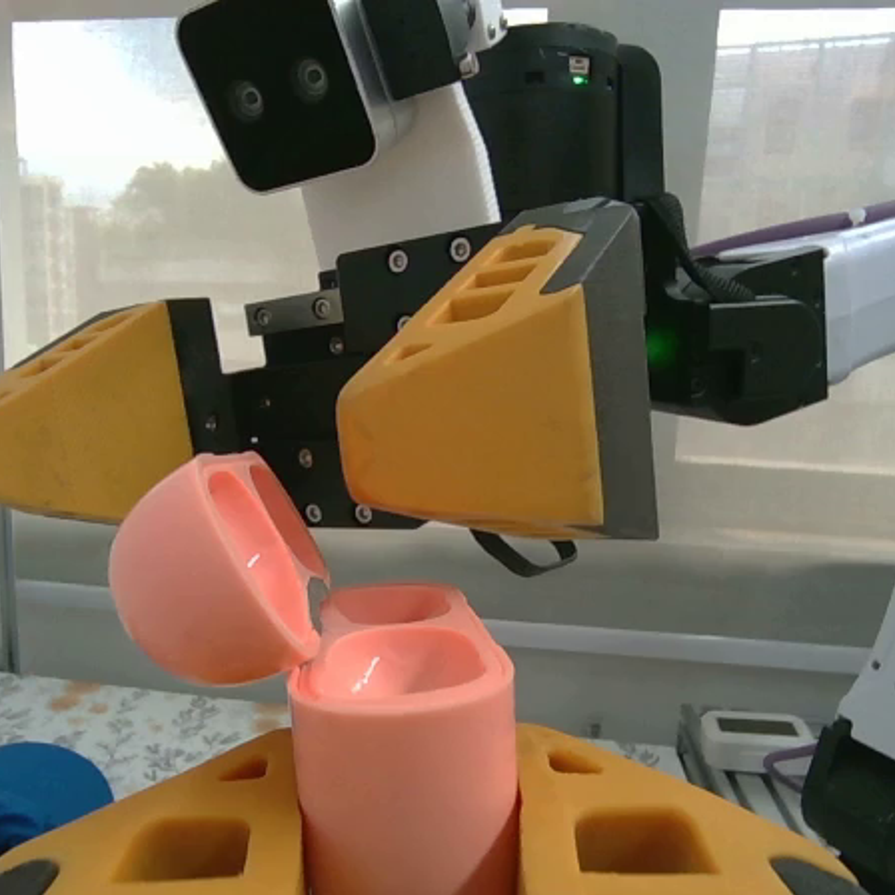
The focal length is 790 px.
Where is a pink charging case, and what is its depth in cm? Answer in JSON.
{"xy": [388, 750], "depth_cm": 6.5}
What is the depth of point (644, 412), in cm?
13.0
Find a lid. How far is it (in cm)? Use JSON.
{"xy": [218, 570], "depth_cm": 6.9}
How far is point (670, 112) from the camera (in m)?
0.726
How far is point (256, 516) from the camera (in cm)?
8.8
